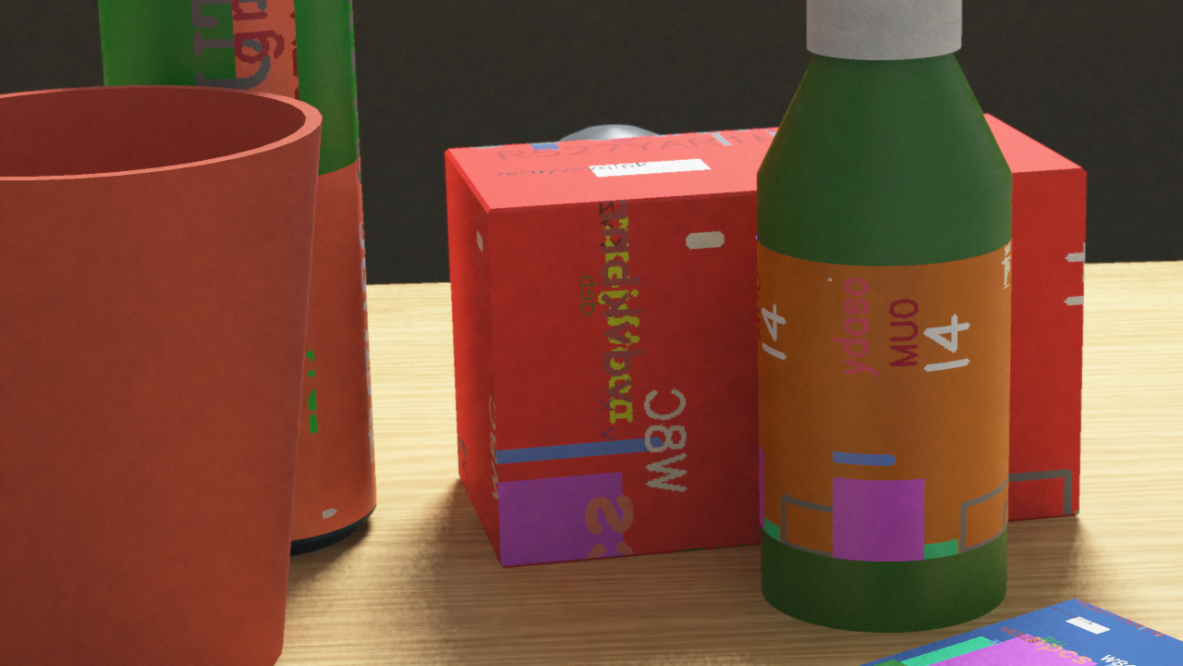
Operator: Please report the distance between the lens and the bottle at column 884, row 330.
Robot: The distance from the camera to the bottle at column 884, row 330 is 0.530 m.
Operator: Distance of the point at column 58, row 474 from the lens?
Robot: The point at column 58, row 474 appears at a camera distance of 0.498 m.
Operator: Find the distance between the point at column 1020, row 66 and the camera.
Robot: Seen from the camera, the point at column 1020, row 66 lies at a depth of 1.027 m.
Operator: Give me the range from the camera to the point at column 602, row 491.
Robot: The distance between the camera and the point at column 602, row 491 comes out to 0.587 m.
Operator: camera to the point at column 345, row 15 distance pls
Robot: Relative to the camera, the point at column 345, row 15 sits at a depth of 0.581 m.
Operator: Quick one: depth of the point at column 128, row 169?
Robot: The distance between the lens and the point at column 128, row 169 is 0.561 m.
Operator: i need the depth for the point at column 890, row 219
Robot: The range from the camera to the point at column 890, row 219 is 0.525 m.
